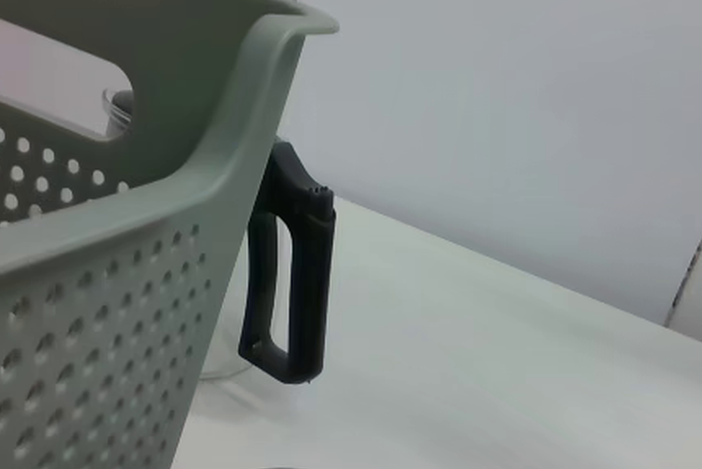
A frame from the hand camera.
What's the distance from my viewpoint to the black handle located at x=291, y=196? Depth: 439 millimetres.
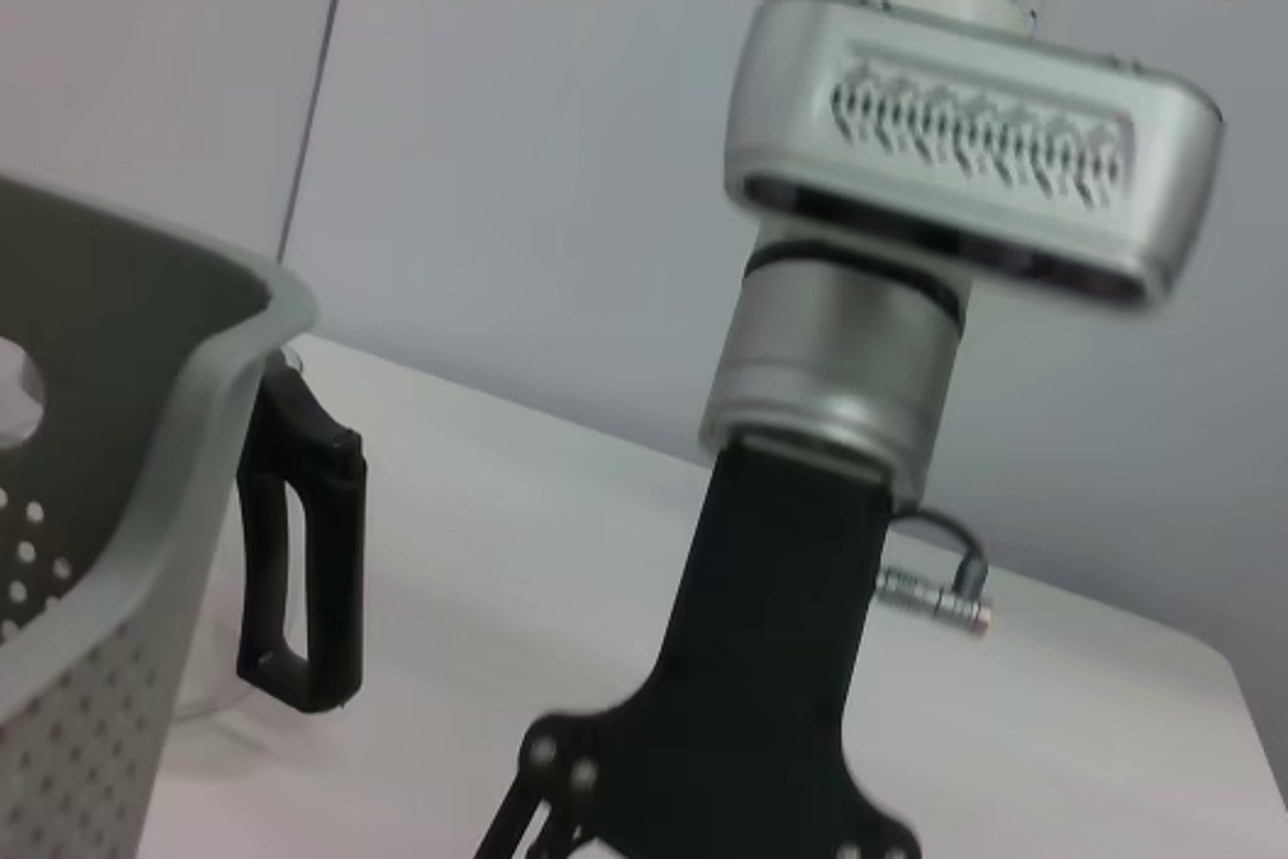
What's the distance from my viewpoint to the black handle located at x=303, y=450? Depth: 470 millimetres.
